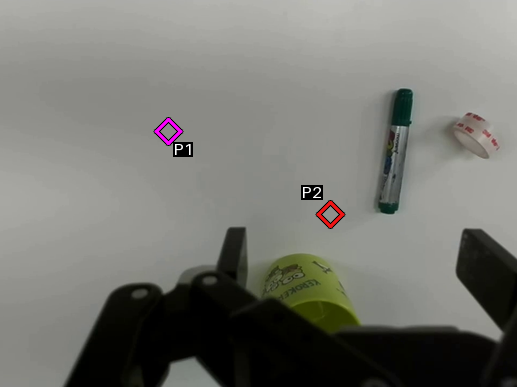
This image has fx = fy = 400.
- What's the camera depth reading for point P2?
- Approximately 39.9 cm.
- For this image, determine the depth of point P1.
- Approximately 37.3 cm.
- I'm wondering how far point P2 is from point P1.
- Approximately 17.8 cm.
